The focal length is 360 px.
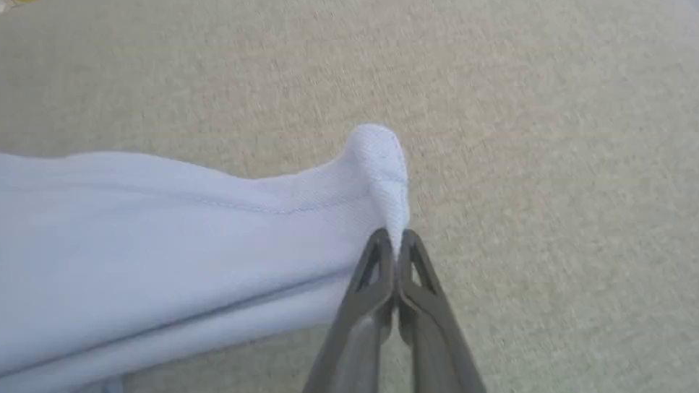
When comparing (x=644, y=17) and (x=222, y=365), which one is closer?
(x=222, y=365)

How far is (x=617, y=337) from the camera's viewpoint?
0.396ft

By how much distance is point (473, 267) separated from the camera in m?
0.135

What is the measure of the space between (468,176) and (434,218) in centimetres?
2.5

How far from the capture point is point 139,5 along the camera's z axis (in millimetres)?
224

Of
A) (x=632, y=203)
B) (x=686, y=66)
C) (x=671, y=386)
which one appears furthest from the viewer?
(x=686, y=66)

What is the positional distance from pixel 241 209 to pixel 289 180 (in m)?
0.022

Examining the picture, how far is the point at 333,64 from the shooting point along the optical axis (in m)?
0.183

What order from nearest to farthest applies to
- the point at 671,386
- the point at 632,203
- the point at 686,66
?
the point at 671,386, the point at 632,203, the point at 686,66

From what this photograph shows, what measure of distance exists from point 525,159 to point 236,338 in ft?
0.455

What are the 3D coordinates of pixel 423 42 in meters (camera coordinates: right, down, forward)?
(0.039, -0.080, 0.185)

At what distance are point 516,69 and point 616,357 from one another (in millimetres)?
135

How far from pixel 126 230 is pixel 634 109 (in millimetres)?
232

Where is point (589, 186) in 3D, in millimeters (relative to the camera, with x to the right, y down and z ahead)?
(104, -5, 144)

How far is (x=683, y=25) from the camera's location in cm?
18.2

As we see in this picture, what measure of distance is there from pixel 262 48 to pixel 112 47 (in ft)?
0.287

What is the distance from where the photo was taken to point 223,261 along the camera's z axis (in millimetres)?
137

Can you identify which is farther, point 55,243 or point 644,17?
point 644,17

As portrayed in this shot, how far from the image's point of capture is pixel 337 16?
200mm

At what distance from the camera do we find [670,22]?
183mm

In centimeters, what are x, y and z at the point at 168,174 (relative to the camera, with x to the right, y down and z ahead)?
(-7.5, -0.9, 15.6)

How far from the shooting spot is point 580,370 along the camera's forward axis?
118mm
